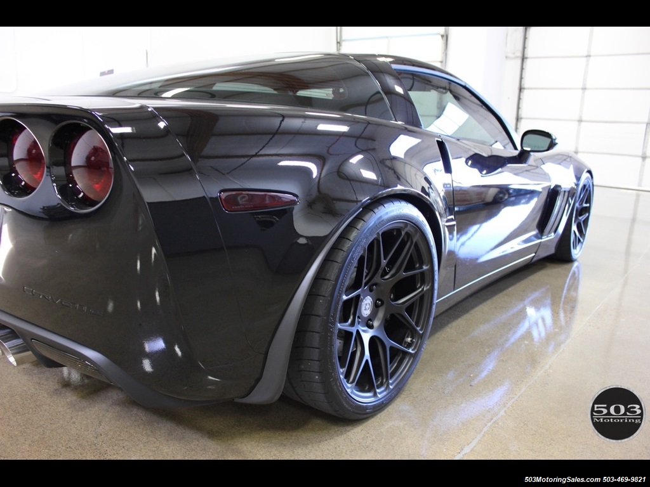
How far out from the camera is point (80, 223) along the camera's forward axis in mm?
1237

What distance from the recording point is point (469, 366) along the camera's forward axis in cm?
213

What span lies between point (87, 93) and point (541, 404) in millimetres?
1804

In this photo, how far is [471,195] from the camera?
2.12 meters

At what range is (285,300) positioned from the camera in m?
1.36

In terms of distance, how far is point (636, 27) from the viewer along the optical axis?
9.42 metres

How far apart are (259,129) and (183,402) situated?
713mm

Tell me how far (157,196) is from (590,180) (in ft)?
10.8

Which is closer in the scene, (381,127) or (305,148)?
(305,148)

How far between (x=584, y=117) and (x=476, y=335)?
930cm

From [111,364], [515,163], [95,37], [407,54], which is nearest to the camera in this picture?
[111,364]

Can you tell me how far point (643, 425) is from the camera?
1750mm

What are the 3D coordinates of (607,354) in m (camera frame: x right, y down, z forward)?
(1.20, 0.47, 2.28)

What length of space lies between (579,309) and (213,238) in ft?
7.49

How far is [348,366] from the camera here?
167 cm

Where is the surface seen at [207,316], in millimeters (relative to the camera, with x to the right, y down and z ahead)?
(-276, 172, 1257)

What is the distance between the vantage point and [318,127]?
1494 millimetres

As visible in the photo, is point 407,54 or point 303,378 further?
point 407,54

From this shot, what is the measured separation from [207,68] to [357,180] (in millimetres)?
836

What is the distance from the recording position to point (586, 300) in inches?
117

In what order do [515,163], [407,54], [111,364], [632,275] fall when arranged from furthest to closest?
[407,54] > [632,275] > [515,163] > [111,364]

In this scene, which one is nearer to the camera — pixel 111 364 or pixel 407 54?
pixel 111 364

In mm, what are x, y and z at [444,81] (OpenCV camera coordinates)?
(559, -757, 2504)
